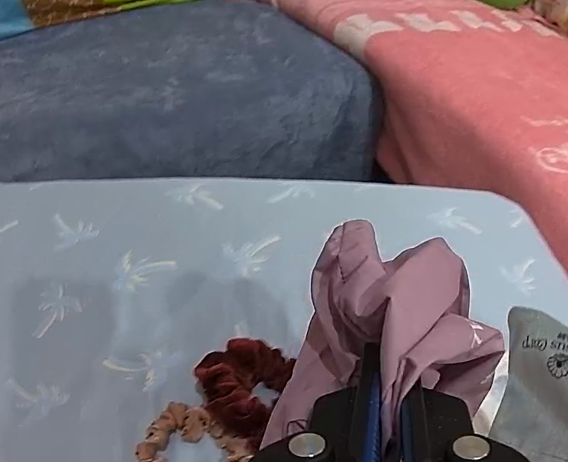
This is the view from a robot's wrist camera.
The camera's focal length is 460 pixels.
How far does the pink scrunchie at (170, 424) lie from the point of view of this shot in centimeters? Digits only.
26.3
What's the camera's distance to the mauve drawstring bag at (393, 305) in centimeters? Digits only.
10.7
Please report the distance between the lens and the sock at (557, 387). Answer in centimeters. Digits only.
15.3
